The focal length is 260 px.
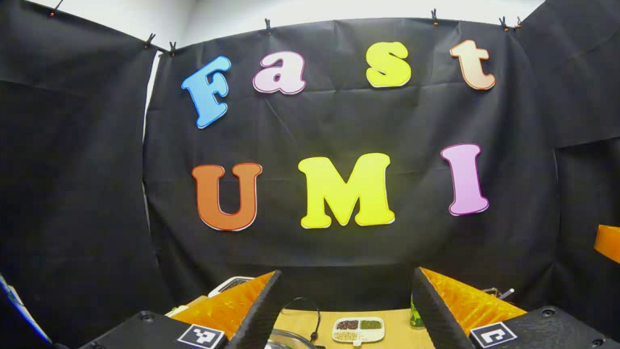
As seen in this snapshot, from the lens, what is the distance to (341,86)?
979 mm

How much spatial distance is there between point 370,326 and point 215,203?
2.489 feet

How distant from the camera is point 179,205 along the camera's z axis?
1000 mm

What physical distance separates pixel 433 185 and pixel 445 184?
0.155 ft

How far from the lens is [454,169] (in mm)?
838

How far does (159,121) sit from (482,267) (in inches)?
61.52

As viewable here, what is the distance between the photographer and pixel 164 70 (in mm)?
1120

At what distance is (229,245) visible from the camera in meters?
0.962

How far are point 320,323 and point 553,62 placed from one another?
1440 millimetres

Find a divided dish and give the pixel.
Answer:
[358,330]

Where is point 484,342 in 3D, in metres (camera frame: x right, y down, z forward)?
(0.052, 0.064, 0.052)

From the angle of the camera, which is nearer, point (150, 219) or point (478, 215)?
point (478, 215)

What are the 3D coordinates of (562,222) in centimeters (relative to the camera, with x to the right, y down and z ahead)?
(92.7, 23.0, 59.9)

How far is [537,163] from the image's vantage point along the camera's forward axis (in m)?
0.719

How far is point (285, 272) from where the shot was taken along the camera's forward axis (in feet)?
3.026

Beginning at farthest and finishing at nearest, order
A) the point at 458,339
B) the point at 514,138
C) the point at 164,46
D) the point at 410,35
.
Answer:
the point at 164,46, the point at 410,35, the point at 514,138, the point at 458,339

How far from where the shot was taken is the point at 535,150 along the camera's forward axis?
0.727m

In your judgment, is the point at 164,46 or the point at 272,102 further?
the point at 164,46
